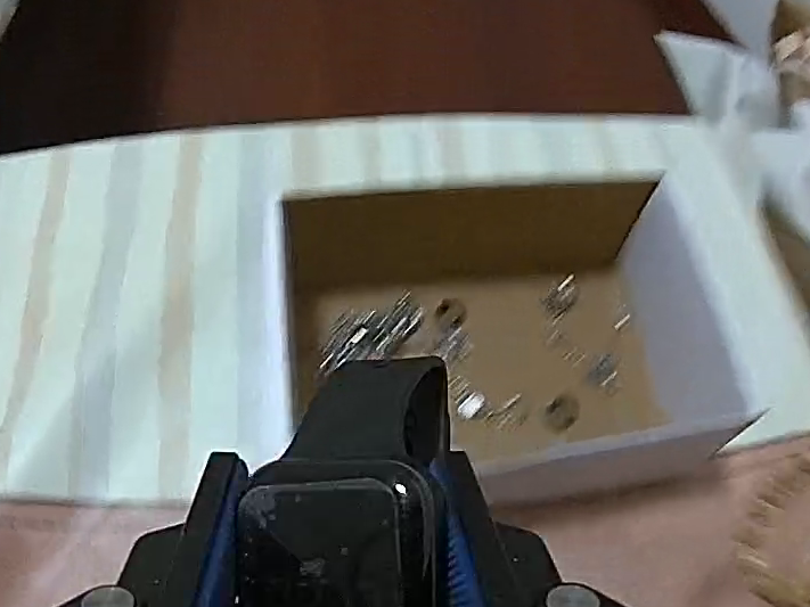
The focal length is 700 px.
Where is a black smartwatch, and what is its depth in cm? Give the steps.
Position in the image: (338, 530)
Opposite edges: (236, 535), (444, 538)
Size in pixels = sqrt((444 - 236)^2 + (538 - 535)^2) = 208 px
Actual size: about 3.2 cm
Distance = focal length * actual size / size in pixels = 700 * 3.2 / 208 = 10.8 cm
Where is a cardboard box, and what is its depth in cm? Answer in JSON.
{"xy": [497, 247], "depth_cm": 32.0}
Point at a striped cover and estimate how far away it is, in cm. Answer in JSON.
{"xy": [73, 319], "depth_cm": 32.8}
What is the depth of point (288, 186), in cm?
37.0
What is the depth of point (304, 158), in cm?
38.3
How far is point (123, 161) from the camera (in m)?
0.385
